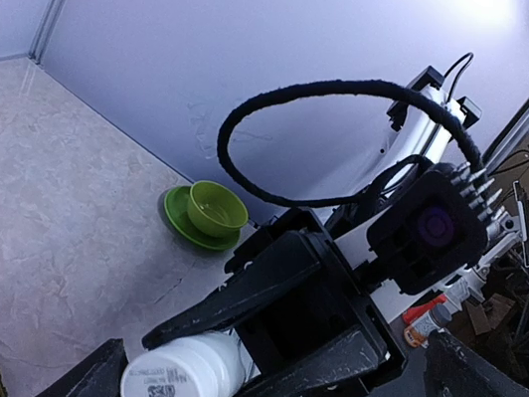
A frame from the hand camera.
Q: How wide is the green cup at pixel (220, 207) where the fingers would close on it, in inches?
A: 4.3 inches.
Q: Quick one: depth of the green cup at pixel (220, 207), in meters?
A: 0.636 meters.
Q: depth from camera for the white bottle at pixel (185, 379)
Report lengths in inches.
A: 3.2 inches.
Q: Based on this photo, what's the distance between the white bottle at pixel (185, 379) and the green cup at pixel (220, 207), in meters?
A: 0.560 meters.
